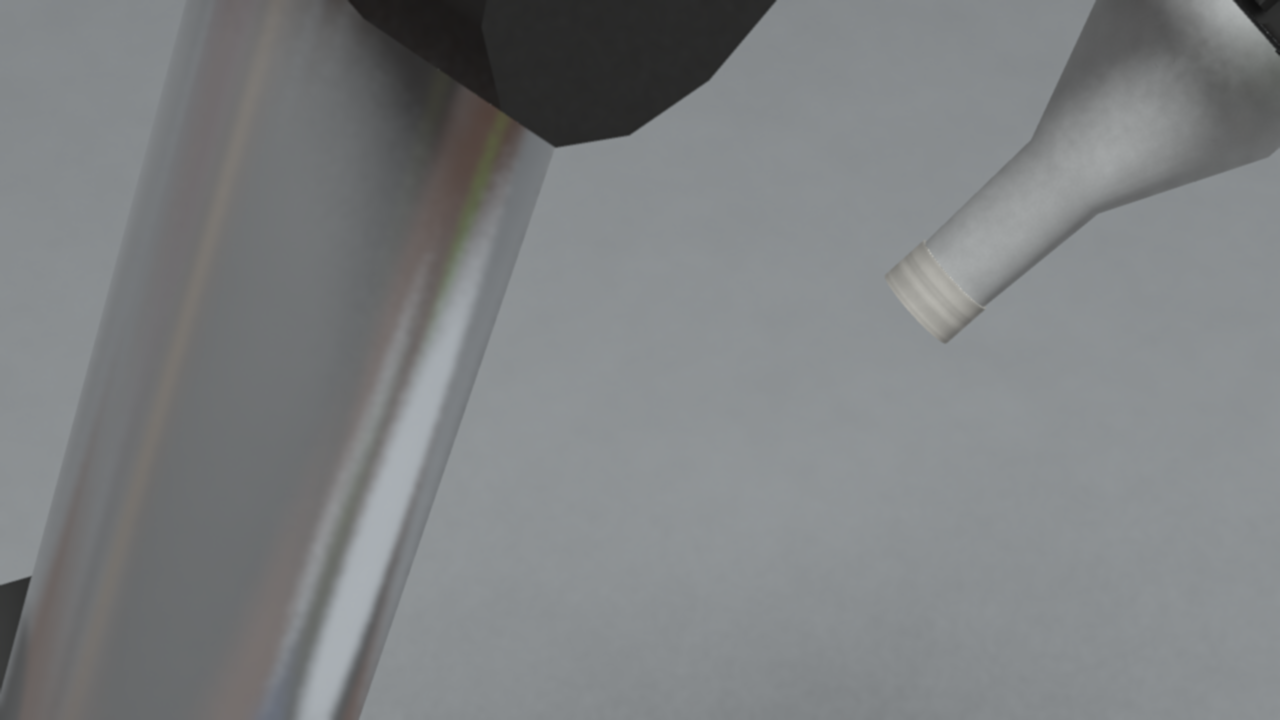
> What's the camera depth reading for the point at (723, 243), in metres? Answer in JSON.
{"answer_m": 2.24}
> What depth would a depth sensor at the camera report for the point at (618, 253), in metres? Answer in JSON.
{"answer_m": 2.23}
> Which is closer: the point at (185, 544), the point at (131, 153)? Answer in JSON.
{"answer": "point at (185, 544)"}
> Is the separation between the point at (881, 115) and the camera under 5 meters? Answer in JSON.
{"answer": true}
> Looking at this photo, what's the depth of the point at (578, 243), in metres? Answer in JSON.
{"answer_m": 2.23}
> Let me know the depth of the point at (296, 125). In metres, please. Answer in JSON.
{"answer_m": 0.51}
> Distance of the point at (185, 544) relative to the point at (723, 243), in metres? Answer in JSON.
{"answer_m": 1.69}
